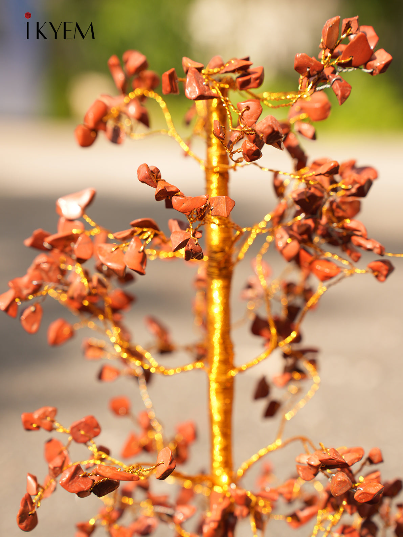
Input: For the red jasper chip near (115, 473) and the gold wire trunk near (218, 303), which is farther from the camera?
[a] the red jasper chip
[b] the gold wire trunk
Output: b
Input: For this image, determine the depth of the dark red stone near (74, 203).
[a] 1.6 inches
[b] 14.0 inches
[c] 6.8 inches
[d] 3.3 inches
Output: c
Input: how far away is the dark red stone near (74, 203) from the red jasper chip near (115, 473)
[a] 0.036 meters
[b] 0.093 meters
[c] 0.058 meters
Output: c
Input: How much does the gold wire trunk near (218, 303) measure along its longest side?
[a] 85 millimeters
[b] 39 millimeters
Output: a
